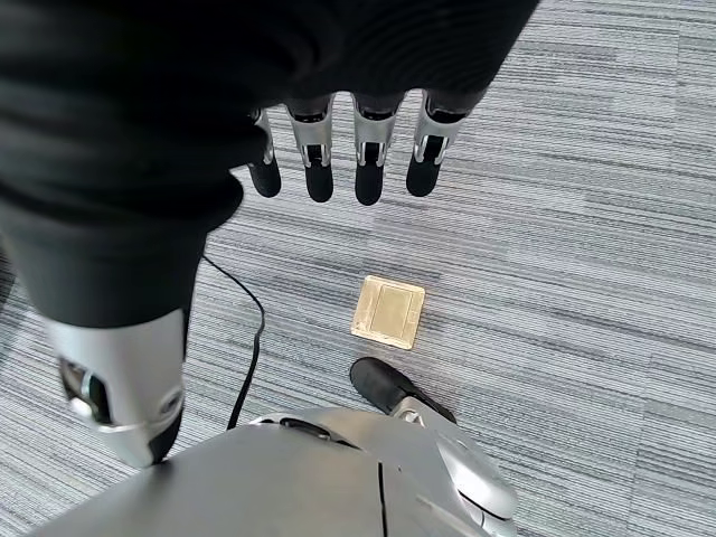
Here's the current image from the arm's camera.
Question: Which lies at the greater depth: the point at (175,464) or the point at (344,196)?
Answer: The point at (344,196).

